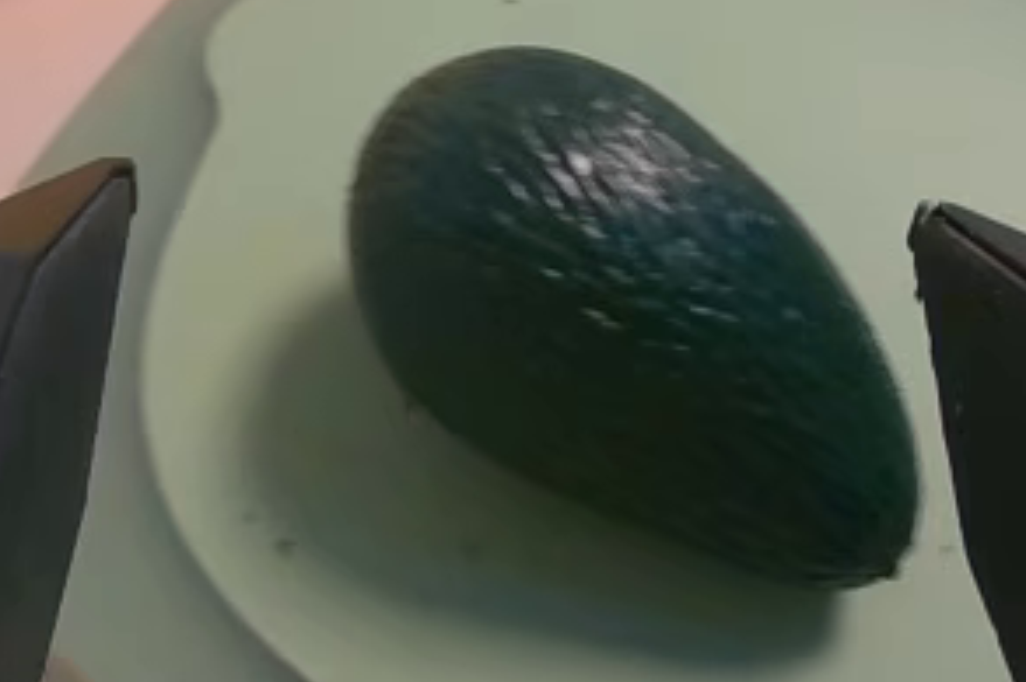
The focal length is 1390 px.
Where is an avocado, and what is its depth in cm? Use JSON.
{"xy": [593, 295], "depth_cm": 16.6}
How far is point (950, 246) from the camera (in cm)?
12.0
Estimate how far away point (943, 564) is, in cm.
19.6
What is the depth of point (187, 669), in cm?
19.4
